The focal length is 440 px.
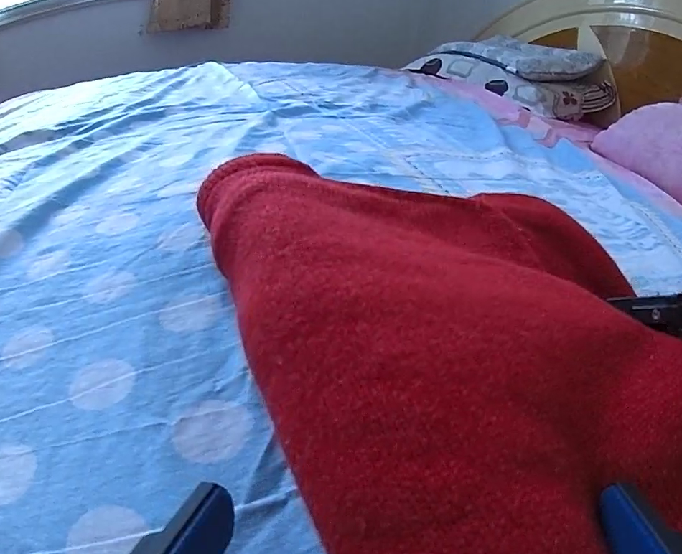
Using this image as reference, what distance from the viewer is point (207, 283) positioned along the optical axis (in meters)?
0.216

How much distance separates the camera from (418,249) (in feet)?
0.544

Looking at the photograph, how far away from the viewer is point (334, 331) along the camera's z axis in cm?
12.1

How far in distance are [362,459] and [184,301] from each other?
0.455ft

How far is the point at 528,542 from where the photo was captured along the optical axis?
74 mm

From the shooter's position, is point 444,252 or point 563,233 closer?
point 444,252

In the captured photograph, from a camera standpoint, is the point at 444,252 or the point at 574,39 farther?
the point at 574,39

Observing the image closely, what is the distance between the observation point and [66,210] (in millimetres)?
289

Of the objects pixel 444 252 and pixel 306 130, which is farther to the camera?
pixel 306 130

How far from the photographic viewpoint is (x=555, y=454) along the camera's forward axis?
94 millimetres

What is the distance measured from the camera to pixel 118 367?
0.532 feet

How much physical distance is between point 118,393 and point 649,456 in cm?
18.4

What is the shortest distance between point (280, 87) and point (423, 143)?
1.270ft

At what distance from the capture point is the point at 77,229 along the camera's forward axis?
0.262 m

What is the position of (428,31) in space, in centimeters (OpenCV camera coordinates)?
(37.0, -123.2, 189.0)

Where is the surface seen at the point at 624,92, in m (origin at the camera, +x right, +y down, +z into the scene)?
(0.765, -0.577, 0.984)

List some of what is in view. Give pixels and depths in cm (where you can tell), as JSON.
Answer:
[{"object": "patterned pillow", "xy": [517, 64], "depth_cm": 103.5}, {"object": "blue bed sheet", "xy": [65, 317], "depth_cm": 18.6}, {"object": "curved headboard", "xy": [662, 8]}, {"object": "red knitted garment", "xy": [425, 374], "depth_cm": 10.7}]

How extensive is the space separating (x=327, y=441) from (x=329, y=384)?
1.6cm
